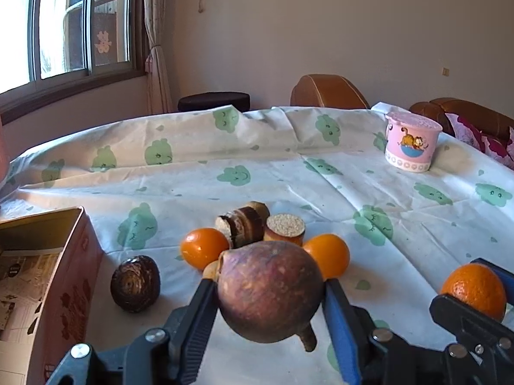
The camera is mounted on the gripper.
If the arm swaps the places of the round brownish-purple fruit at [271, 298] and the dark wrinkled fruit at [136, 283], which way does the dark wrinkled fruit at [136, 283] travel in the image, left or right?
right
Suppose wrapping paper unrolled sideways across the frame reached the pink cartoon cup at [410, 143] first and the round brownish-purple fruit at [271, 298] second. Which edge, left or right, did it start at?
right
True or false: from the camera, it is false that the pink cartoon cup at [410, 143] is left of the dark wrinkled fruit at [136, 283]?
true
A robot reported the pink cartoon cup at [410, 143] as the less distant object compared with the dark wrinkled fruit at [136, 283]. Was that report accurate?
no
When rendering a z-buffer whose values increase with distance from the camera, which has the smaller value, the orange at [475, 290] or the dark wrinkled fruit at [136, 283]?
the orange
